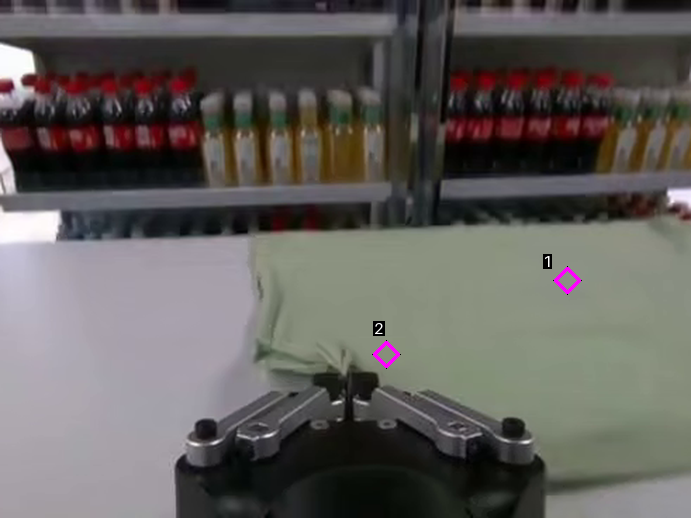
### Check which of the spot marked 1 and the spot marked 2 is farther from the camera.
the spot marked 1

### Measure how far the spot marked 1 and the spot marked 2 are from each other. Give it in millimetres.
230 mm

